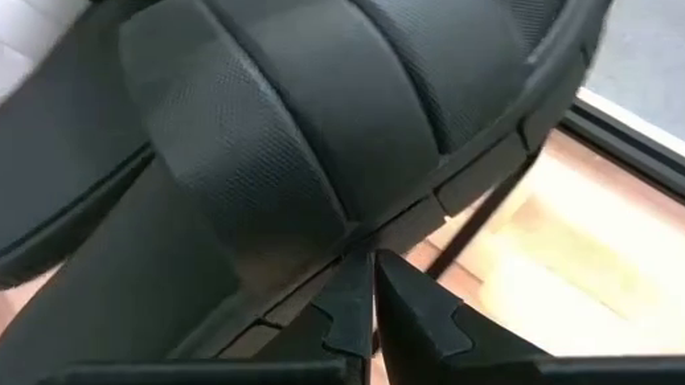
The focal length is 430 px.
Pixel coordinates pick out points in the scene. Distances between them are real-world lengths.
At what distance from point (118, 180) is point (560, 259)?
0.913ft

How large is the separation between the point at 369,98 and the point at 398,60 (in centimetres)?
1.0

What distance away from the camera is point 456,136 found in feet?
0.31

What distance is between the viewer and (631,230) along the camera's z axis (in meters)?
0.30

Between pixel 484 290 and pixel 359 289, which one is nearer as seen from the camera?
pixel 359 289

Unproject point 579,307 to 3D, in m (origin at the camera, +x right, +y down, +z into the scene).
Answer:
(0.158, 0.077, 0.287)

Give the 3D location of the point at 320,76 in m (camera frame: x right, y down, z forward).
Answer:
(-0.004, -0.024, 0.088)

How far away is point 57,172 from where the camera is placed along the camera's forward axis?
0.583 feet

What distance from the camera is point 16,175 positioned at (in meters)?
0.18

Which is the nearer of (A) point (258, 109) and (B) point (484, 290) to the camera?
(A) point (258, 109)

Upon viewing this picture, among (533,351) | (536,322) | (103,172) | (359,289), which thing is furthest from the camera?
(536,322)

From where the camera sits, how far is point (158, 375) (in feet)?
0.12

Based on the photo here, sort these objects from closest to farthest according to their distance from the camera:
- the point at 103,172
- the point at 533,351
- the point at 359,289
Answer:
the point at 533,351 → the point at 359,289 → the point at 103,172

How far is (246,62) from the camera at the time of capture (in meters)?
0.09

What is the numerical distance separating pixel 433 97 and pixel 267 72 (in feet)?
0.12

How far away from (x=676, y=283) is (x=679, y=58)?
49.11 inches

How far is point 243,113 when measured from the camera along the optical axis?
0.283 ft

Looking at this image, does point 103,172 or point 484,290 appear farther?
point 484,290

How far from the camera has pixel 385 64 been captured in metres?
0.09

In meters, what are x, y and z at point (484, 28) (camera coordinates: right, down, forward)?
(0.032, -0.037, 0.097)

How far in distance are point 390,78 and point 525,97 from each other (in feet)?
0.12

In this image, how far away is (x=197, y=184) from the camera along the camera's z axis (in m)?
0.09
